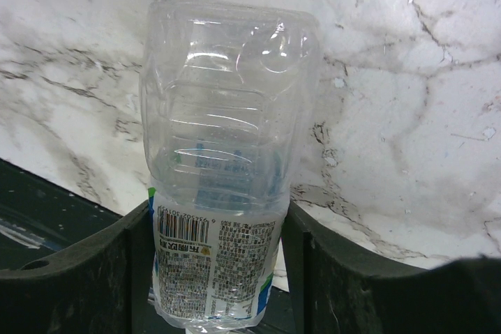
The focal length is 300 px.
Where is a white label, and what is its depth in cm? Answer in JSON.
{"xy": [216, 247], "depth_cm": 12.0}
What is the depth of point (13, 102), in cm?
19.4
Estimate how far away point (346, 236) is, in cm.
20.2
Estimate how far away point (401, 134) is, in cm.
16.5
